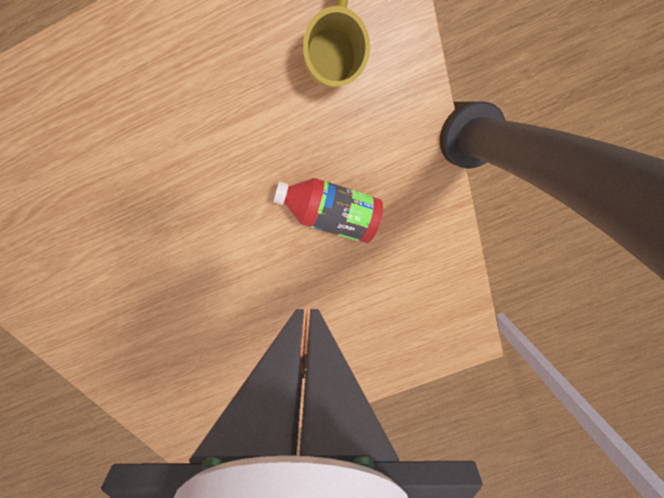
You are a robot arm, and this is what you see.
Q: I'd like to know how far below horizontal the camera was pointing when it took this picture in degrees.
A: 63 deg
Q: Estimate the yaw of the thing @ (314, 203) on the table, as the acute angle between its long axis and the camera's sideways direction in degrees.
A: 19 deg
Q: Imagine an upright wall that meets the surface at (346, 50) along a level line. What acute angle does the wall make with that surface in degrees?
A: 90 deg
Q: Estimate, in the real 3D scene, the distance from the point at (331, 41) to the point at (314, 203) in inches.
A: 8 in
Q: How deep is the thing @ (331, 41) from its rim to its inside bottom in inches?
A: 3 in
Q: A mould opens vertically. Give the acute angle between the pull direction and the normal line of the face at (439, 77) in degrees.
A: 0 deg
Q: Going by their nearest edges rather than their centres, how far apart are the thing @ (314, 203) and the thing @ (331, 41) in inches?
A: 4 in
